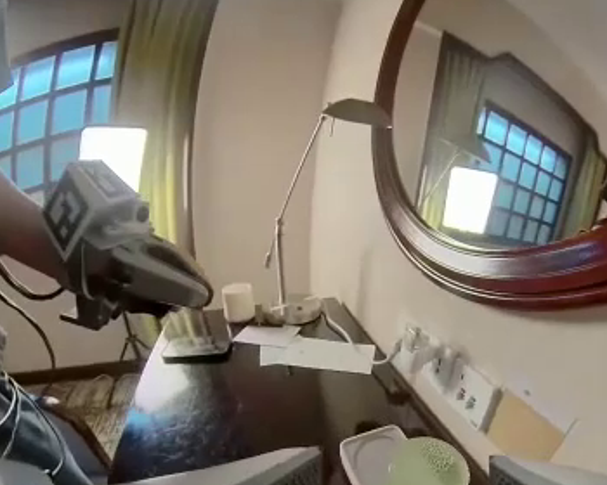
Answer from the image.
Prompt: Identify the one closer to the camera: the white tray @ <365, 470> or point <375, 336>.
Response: Pretty sure it's the white tray @ <365, 470>.

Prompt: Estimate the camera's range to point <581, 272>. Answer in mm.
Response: Roughly 143 millimetres.

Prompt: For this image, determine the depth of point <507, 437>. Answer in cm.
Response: Somewhere near 20.0 centimetres.

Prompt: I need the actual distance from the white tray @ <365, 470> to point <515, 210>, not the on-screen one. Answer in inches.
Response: 15.0 inches

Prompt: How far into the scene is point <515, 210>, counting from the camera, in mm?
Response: That's 246 millimetres.

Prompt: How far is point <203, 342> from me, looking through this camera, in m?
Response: Close to 0.661 metres.

